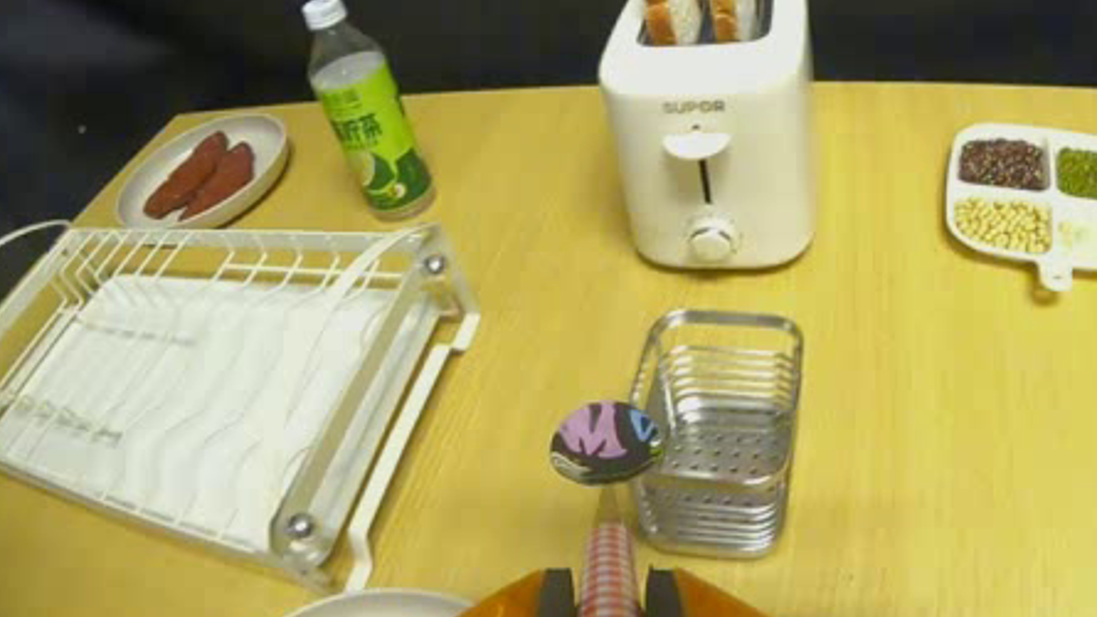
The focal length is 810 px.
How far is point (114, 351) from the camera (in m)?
0.552
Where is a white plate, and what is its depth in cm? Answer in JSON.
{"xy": [255, 129], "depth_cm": 79.4}
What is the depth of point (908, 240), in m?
0.531
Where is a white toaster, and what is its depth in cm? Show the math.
Pixel: (713, 104)
Edges: (610, 122), (812, 107)
Size in the image = √((812 - 610)² + (122 - 107)²) = 203 px
True size ≈ 12.0 cm
Depth = focal length × true size / size in the image = 810 × 12.0 / 203 = 47.9 cm
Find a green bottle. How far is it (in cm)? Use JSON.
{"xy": [353, 67], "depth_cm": 56.1}
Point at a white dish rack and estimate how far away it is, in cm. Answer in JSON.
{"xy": [188, 383], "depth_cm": 51.1}
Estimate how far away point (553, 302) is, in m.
0.543
